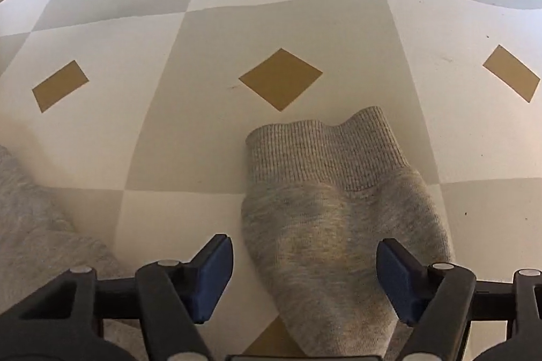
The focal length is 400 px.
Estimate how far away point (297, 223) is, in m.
0.18
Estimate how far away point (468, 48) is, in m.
0.28
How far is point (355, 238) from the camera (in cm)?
18.1
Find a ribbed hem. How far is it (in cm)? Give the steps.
Location: (352, 155)
Edge pixels: (247, 169), (396, 143)
Size in pixels = sqrt((396 - 247)**2 + (169 - 143)**2) = 151 px
Physical size ~ 8.0 cm
Distance from the camera = focal length * physical size / size in pixels = 400 * 8.0 / 151 = 21.2 cm
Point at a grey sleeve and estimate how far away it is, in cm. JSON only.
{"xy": [12, 240], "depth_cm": 16.4}
